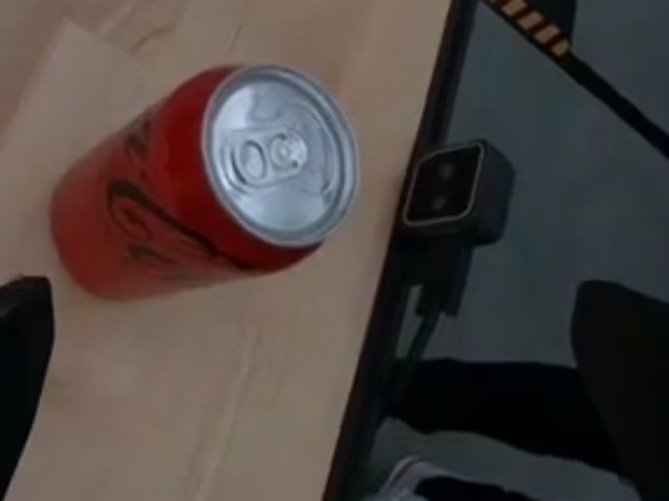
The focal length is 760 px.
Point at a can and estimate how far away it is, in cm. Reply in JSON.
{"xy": [207, 198], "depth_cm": 20.3}
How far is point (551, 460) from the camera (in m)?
1.53
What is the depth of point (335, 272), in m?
0.37
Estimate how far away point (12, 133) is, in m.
0.30
